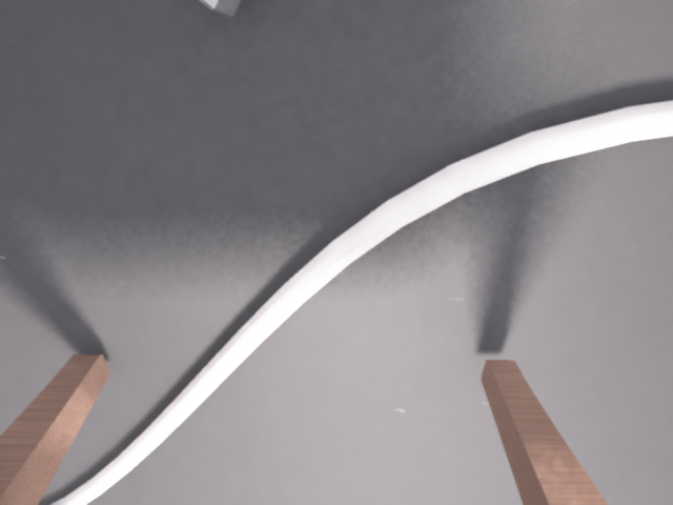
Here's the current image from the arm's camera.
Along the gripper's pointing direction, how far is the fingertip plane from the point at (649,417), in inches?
0.3 inches

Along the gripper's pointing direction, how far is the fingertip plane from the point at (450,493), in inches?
0.3 inches

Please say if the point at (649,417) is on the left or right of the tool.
Right

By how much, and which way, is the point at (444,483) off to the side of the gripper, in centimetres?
Right 4.8 centimetres

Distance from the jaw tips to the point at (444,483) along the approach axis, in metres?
0.007 metres

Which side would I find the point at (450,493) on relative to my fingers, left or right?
Right

